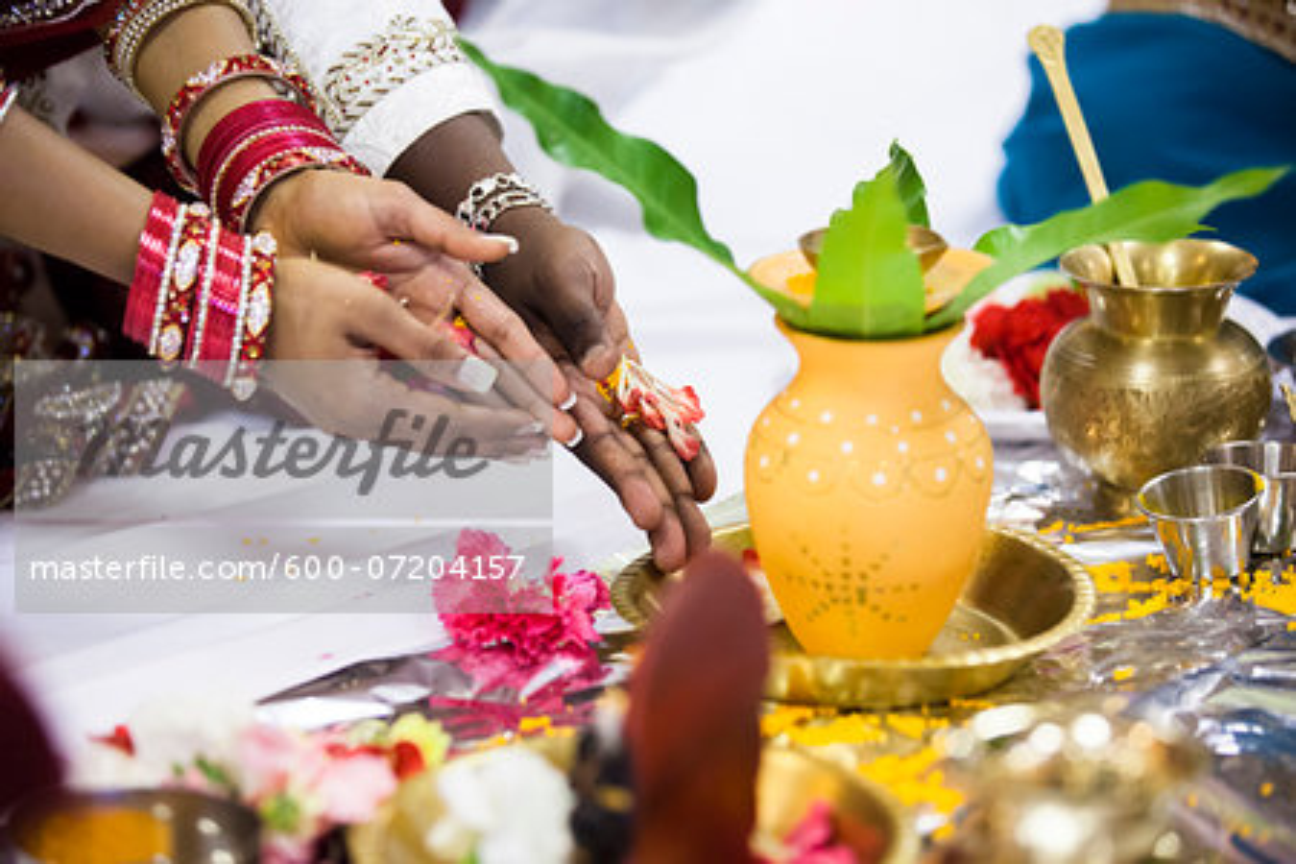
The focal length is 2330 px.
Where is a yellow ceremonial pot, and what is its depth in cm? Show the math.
Pixel: (868, 493)
Edges: (868, 341), (868, 655)
Size in pixels = 655 − 341 = 314 px
Real size ≈ 12.2 cm
Distance = focal length × real size ÷ size in pixels = 2330 × 12.2 ÷ 314 = 90.5 cm
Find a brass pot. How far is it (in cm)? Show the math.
Pixel: (1153, 361)
Edges: (1104, 479), (1208, 243)
Size in pixels = √((1208 − 1104)² + (479 − 243)²) = 258 px
Real size ≈ 12.2 cm
Distance = focal length × real size ÷ size in pixels = 2330 × 12.2 ÷ 258 = 110.2 cm
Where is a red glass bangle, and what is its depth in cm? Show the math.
Pixel: (254, 318)
Edges: (240, 398), (266, 234)
Size in pixels = √((266 − 240)² + (398 − 234)²) = 166 px
Real size ≈ 7.6 cm
Distance = focal length × real size ÷ size in pixels = 2330 × 7.6 ÷ 166 = 106.7 cm
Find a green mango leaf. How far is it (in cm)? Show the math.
Pixel: (620, 165)
Edges: (459, 38), (804, 315)
Size in pixels = √((804 − 459)² + (315 − 38)²) = 442 px
Real size ≈ 16.8 cm
Distance = focal length × real size ÷ size in pixels = 2330 × 16.8 ÷ 442 = 88.6 cm
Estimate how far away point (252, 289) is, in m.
1.064
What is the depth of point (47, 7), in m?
1.199
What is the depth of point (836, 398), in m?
0.909
